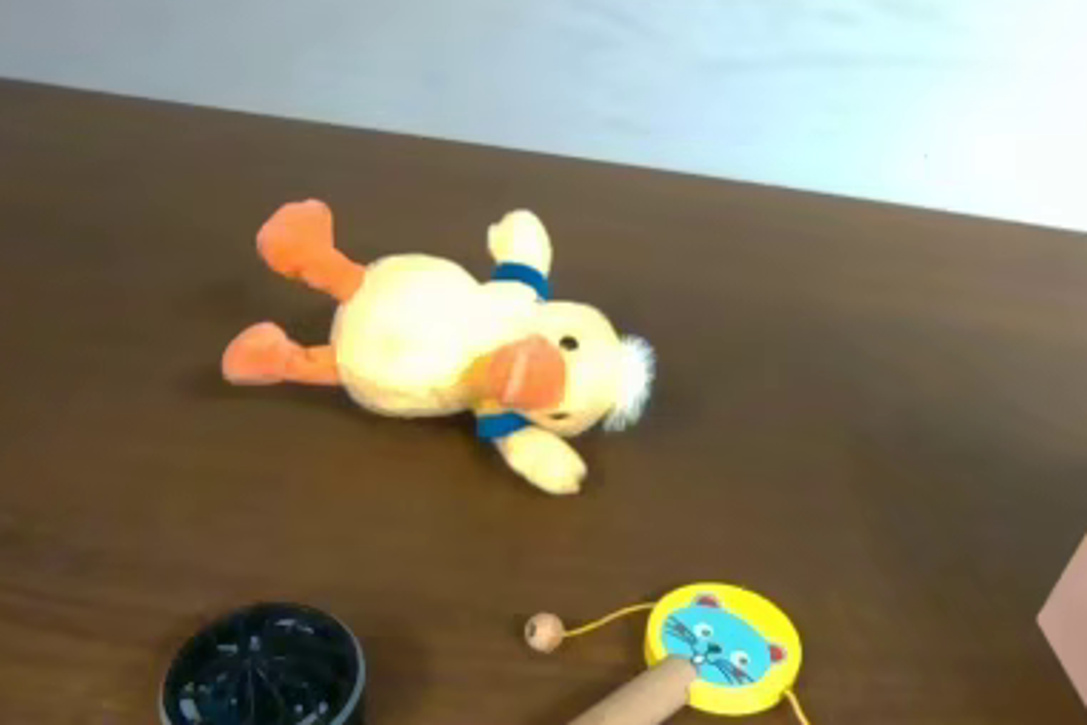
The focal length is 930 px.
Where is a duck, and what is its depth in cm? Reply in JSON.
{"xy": [452, 341], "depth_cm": 33.7}
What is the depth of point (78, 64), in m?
0.581
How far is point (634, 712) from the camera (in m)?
0.262
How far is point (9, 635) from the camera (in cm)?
27.1
